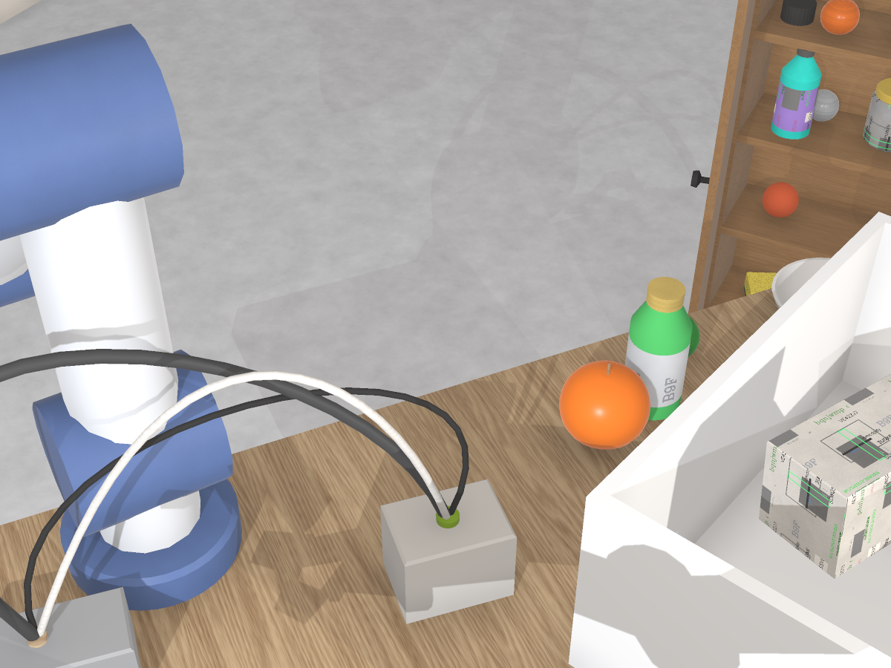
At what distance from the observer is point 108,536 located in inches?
35.65

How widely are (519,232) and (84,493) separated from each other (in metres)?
1.967

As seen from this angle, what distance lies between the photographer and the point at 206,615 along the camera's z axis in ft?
2.971

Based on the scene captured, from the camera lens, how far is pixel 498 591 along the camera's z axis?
90.9 centimetres

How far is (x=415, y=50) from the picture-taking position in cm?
336.9

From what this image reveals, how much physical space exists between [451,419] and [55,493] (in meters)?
1.469

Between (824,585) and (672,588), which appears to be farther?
(824,585)

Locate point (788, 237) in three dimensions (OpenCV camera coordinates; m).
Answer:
(0.639, -0.179, 2.341)

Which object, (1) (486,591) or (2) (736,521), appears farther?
(2) (736,521)

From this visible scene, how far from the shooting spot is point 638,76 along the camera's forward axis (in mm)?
3260

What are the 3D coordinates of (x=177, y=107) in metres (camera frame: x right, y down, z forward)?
(-0.667, -0.566, 3.136)

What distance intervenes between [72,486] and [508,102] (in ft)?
8.090

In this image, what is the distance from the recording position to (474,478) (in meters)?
1.009

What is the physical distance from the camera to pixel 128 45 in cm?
70.5

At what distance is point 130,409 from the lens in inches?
32.24

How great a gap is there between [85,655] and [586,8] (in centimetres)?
303.4

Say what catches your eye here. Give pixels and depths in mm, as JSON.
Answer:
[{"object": "box", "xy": [834, 481], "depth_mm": 775}]

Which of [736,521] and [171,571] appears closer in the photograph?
[171,571]
